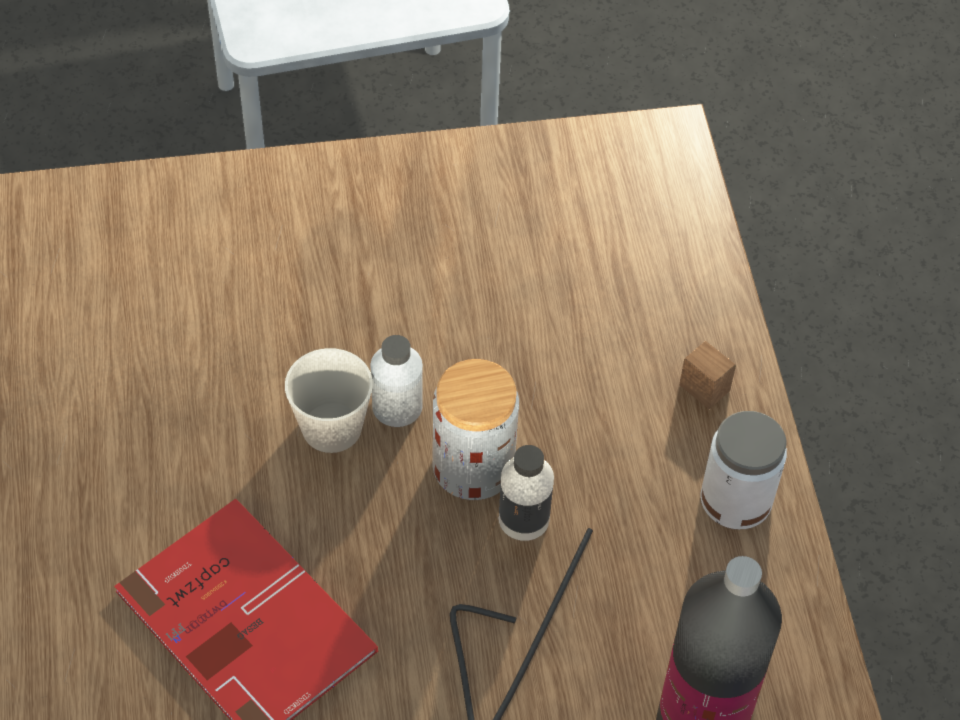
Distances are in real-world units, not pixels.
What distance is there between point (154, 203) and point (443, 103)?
49.77 inches

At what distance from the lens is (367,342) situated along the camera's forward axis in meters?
2.138

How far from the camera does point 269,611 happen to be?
1.932m

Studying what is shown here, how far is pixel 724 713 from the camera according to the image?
1.762 m

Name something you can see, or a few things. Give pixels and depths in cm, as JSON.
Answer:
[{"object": "jar", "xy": [744, 470], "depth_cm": 191.8}]

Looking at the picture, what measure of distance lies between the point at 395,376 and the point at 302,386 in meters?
0.107

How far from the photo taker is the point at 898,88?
348.3cm

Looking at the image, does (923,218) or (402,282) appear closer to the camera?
(402,282)

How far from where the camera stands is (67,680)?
189.8 centimetres

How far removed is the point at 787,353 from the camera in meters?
3.143

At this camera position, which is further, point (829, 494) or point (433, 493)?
point (829, 494)

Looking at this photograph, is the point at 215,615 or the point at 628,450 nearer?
the point at 215,615

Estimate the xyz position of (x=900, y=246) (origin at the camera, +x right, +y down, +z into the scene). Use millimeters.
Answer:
(714, -193, 3275)

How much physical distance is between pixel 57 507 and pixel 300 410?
27.6cm

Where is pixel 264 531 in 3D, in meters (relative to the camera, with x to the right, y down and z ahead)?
(-0.222, 0.176, 1.984)

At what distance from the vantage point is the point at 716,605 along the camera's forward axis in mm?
1656

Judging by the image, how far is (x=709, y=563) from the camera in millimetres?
1989

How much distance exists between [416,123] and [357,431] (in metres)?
1.456
